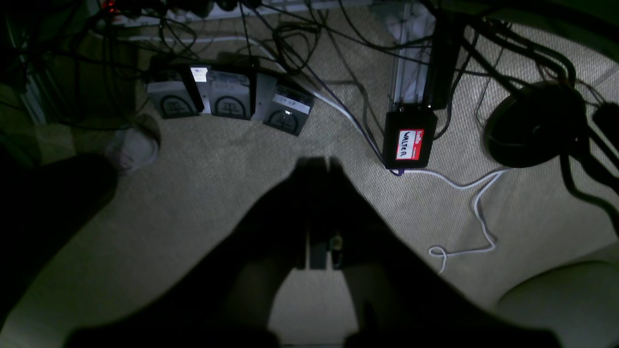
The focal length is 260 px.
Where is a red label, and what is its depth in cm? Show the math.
Location: (408, 140)
Opposite edges: (398, 142), (421, 146)
Size in the image = sqrt((421 - 398)^2 + (146 - 142)^2) = 23 px
Actual size: about 5.4 cm
Depth = focal length * actual size / size in the image = 260 * 5.4 / 23 = 61.0 cm
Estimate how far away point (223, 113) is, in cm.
58.7
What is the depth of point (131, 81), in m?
0.58
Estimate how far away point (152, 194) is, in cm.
78.1
